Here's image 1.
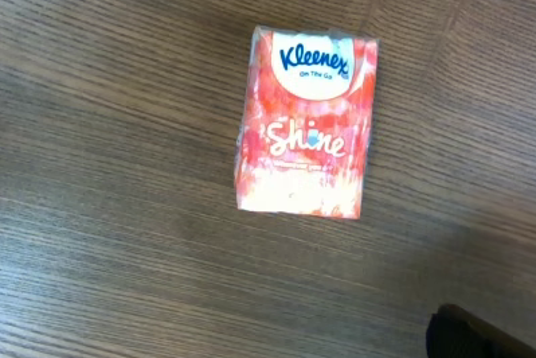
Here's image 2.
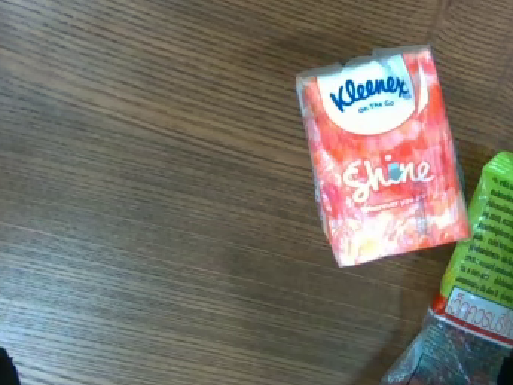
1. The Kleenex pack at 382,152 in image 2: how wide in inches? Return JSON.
{"answer_in": 2.0}
